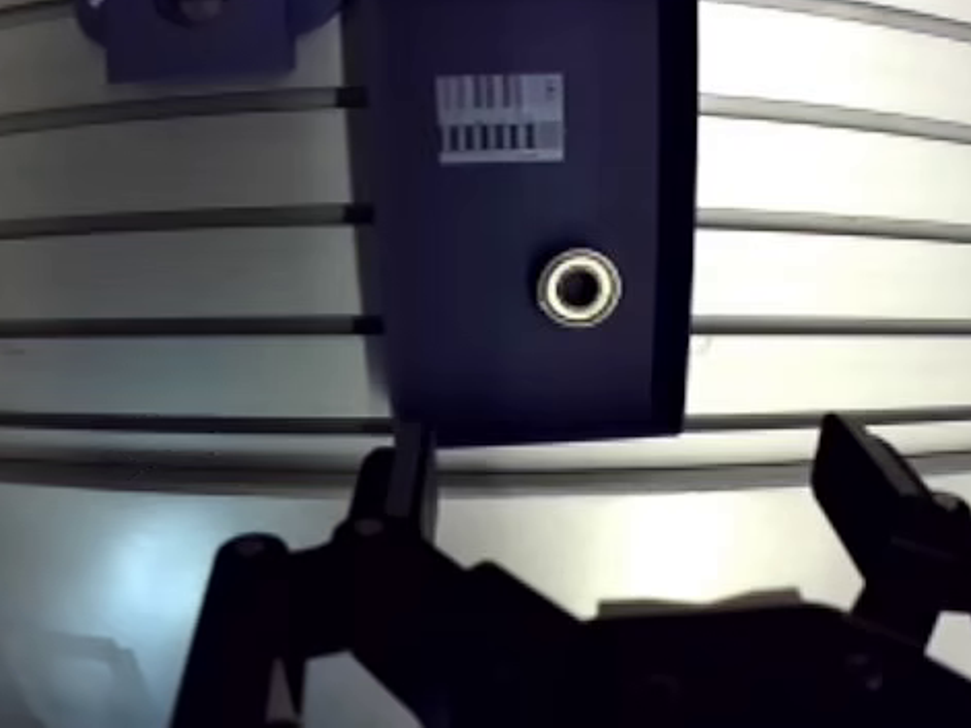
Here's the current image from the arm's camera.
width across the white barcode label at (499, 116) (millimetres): 35
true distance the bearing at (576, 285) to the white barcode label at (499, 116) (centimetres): 7.8
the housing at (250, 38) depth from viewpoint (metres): 0.275
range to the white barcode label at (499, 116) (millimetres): 309
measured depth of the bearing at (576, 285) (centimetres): 33.3
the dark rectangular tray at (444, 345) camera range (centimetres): 34.4
